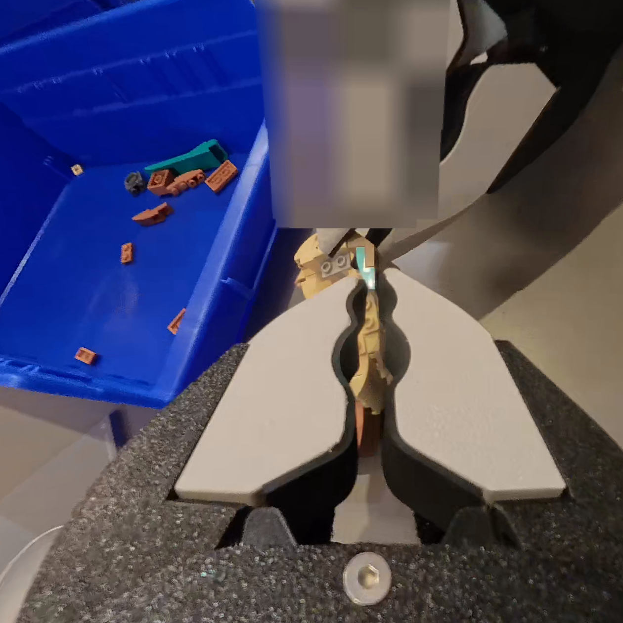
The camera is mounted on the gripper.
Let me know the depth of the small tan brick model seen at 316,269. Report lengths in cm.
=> 19.1
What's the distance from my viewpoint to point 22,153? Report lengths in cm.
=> 38.9
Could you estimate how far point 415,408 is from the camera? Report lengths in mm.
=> 76
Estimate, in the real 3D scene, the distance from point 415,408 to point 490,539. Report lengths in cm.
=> 2.6
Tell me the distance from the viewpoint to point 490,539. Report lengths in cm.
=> 5.4
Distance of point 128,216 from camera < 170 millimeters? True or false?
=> false
